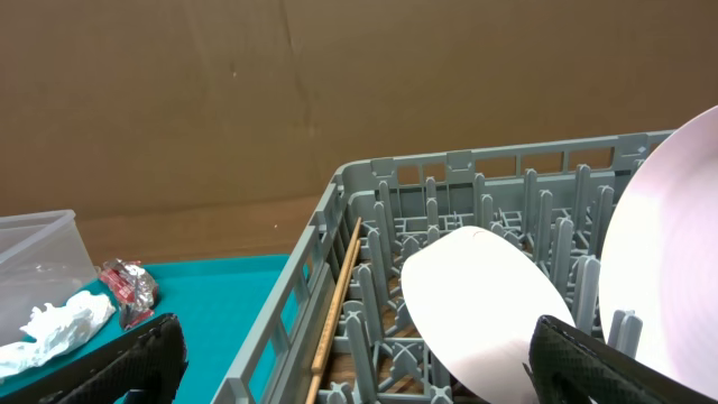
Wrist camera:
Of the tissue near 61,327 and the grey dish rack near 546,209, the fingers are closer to the grey dish rack.
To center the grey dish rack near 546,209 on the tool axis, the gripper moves 0.186 m to the right and 0.084 m down.
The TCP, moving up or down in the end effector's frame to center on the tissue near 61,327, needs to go 0.195 m down.
